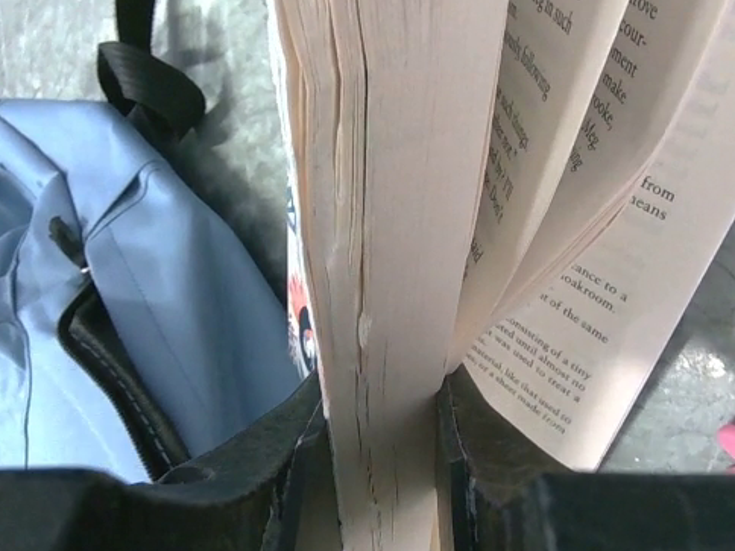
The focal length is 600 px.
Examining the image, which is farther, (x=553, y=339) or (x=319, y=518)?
(x=553, y=339)

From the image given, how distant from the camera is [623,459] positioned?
0.18 metres

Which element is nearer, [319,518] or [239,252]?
[319,518]

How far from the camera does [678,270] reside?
154 millimetres

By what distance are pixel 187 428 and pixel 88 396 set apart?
45 mm

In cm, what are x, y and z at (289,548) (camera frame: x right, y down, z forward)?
(-0.9, 3.2, 6.9)

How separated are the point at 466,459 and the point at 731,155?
0.11 metres

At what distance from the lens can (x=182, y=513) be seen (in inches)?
1.75

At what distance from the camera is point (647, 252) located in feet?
0.52

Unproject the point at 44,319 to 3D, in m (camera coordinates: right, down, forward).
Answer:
(-0.141, 0.019, 0.272)

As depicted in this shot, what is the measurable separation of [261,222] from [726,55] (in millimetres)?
221

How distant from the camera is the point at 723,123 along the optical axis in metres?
0.14

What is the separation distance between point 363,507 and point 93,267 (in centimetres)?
20.2

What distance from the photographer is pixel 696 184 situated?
147 millimetres

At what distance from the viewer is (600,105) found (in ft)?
0.46

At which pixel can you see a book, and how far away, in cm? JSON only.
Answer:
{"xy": [406, 155], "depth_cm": 8.1}

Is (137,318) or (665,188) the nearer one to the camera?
(665,188)

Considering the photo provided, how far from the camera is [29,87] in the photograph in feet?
1.82
